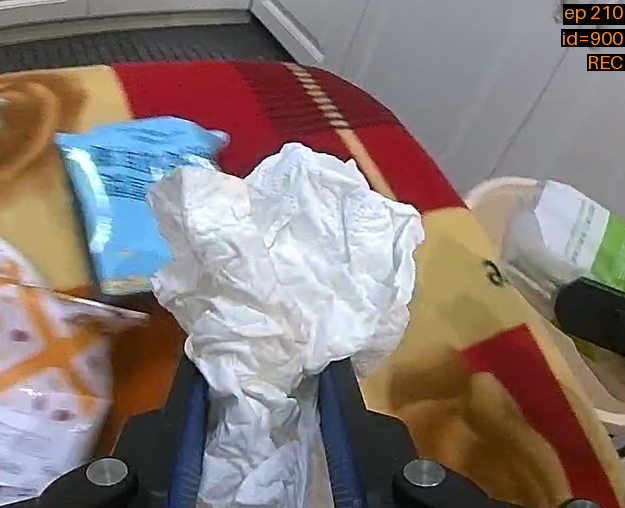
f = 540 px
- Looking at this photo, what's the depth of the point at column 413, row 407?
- Approximately 0.225m.
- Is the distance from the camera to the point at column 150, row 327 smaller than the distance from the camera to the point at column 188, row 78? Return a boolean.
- True
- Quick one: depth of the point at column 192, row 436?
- 0.092m.
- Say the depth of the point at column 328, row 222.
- Depth: 0.126m.
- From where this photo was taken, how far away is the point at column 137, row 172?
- Estimated at 0.219m.
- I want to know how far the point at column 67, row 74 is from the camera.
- I'd say 0.298m.
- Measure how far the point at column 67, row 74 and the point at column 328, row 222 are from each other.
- The distance is about 0.254m.
